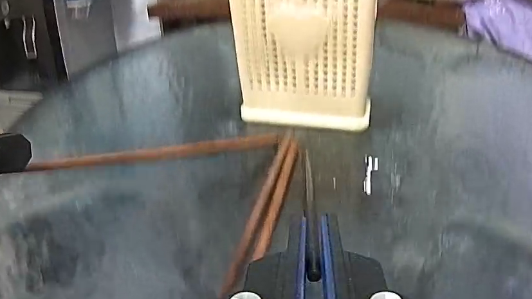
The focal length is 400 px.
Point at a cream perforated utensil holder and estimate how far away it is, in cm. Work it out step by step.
Position in the image: (305, 33)
Endpoints: (235, 45), (372, 45)
Apparent size = 372 − 235 = 137 px
True size ≈ 13.3 cm
Distance from the camera = focal length × true size ÷ apparent size = 400 × 13.3 ÷ 137 = 38.8 cm
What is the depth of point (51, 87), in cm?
87.8
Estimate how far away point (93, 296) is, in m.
0.22
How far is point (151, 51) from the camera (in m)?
0.63
